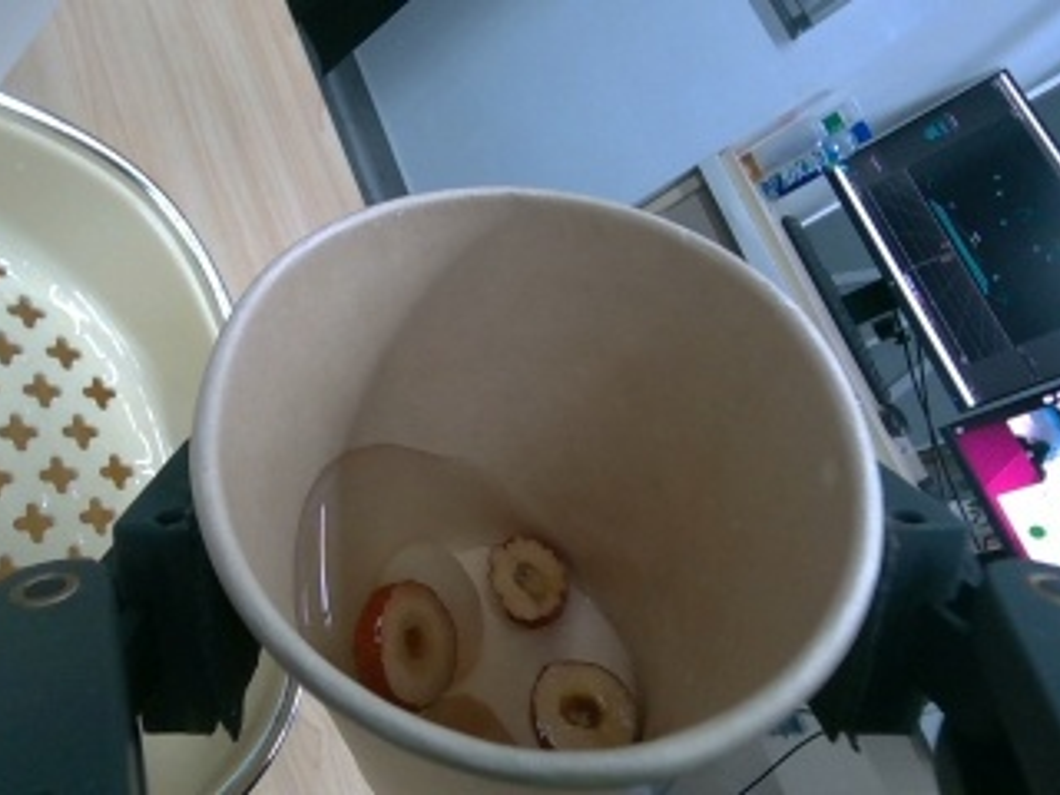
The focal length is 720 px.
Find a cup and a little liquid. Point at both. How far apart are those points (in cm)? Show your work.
Cup: pixel (515, 332), depth ≈ 11.5 cm
Little liquid: pixel (405, 515), depth ≈ 13.4 cm
Difference across the image ≈ 3.7 cm
Depth difference = 13.4 − 11.5 = 1.9 cm
Distance = √(difference across the image² + depth difference²) = √(3.7² + 1.9²) = 4.2 cm
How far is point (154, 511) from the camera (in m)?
0.073
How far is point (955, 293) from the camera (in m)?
1.417
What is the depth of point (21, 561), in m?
0.131
